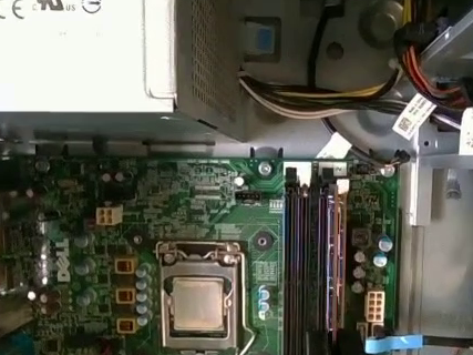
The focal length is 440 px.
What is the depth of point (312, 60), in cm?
26.0
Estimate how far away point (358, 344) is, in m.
0.146
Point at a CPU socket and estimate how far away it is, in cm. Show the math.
Pixel: (203, 273)
Endpoints: (201, 242), (201, 350)
Apparent size = 350 - 242 = 108 px
Physical size ≈ 6.6 cm
Depth = focal length * physical size / apparent size = 440 * 6.6 / 108 = 26.9 cm
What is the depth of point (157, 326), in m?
0.268
